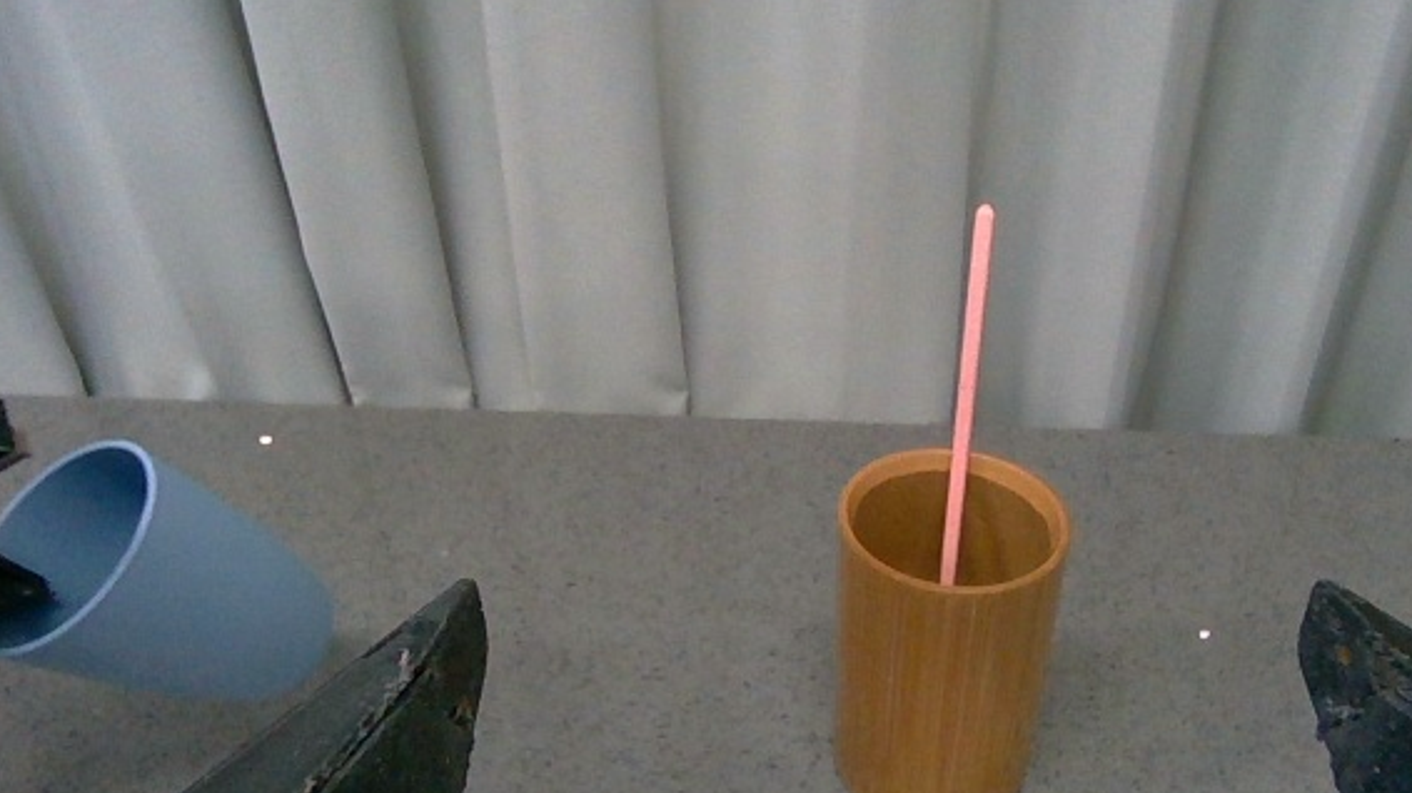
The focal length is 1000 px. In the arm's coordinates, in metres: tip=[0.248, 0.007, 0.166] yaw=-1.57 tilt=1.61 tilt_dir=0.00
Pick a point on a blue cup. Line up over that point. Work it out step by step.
Blue cup: at (178, 597)
Where the gripper would land: below the picture
Gap right in the picture ≈ -0.220 m
Gap up in the picture ≈ 0.182 m
Picture right, in the arm's axes = (cos(yaw), sin(yaw)) = (cos(-1.57), sin(-1.57)) = (0.001, -1.000)
Picture up, in the arm's axes = (-sin(yaw), cos(yaw)) = (1.000, 0.001)
Move = gap right × picture right + gap up × picture up = -0.220 × (0.001, -1.000) + 0.182 × (1.000, 0.001) = (0.182, 0.220) m
Goal = tip + move = (0.248, 0.007) + (0.182, 0.220) = (0.430, 0.227) m
Length of the move = √(0.182² + 0.220²) = 0.286 m
Lined up before the move (within 0.02 m)? 0.286 ≥ 0.02, so no
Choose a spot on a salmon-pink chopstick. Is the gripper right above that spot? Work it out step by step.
Salmon-pink chopstick: at (981, 215)
Where the gripper would land: below the picture
Gap right in the picture ≈ 0.062 m
Gap up in the picture ≈ 0.284 m
Picture right, in the arm's axes = (cos(yaw), sin(yaw)) = (cos(-1.57), sin(-1.57)) = (0.001, -1.000)
Picture up, in the arm's axes = (-sin(yaw), cos(yaw)) = (1.000, 0.001)
Move = gap right × picture right + gap up × picture up = 0.062 × (0.001, -1.000) + 0.284 × (1.000, 0.001) = (0.284, -0.062) m
Goal = tip + move = (0.248, 0.007) + (0.284, -0.062) = (0.532, -0.055) m
Length of the move = √(0.284² + (-0.062)²) = 0.291 m
Lined up (within 0.02 m)? 0.291 ≥ 0.02, so no
